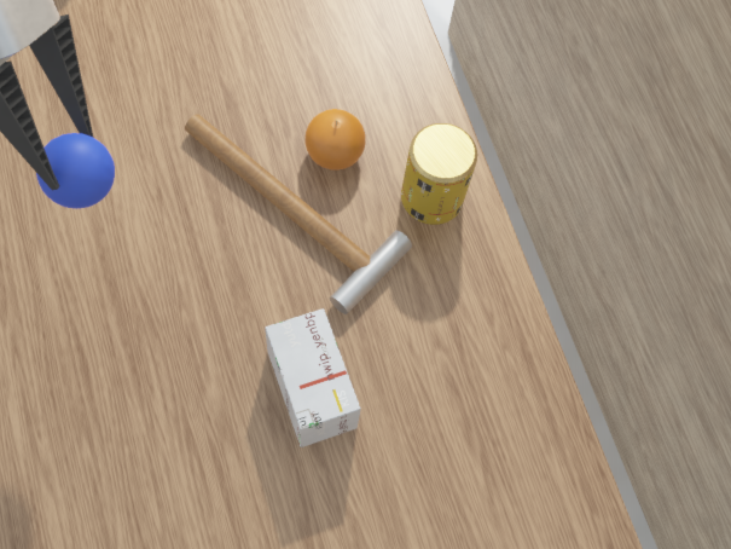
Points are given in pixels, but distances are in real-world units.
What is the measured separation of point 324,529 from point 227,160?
0.429 meters

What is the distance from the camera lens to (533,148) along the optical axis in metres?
1.918

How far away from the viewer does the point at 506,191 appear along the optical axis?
6.898ft

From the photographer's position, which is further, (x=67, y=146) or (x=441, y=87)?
(x=441, y=87)

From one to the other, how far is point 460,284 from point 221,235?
0.277m

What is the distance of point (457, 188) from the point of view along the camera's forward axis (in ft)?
3.502

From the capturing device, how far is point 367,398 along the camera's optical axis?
3.484 feet

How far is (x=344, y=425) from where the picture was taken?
3.328 feet

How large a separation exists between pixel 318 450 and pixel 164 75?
0.496 m

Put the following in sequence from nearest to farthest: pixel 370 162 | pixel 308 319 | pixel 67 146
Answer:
pixel 67 146 < pixel 308 319 < pixel 370 162

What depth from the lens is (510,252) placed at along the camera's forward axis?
1.140 m

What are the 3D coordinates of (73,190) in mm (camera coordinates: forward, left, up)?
(861, 252, 72)

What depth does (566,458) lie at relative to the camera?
104.8 cm

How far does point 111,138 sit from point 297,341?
0.362m

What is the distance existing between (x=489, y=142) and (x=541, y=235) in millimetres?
272

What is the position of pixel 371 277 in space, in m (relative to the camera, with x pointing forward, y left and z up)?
(1.091, -0.007, -0.003)

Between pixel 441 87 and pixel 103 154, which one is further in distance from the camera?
pixel 441 87

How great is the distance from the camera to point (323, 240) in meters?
1.110

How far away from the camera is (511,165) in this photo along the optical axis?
2063mm

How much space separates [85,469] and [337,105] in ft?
1.677

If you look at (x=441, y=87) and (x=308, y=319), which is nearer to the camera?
(x=308, y=319)

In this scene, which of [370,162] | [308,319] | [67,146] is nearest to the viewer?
[67,146]

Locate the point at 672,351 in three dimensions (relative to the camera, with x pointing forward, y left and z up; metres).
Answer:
(1.559, -0.488, -0.122)
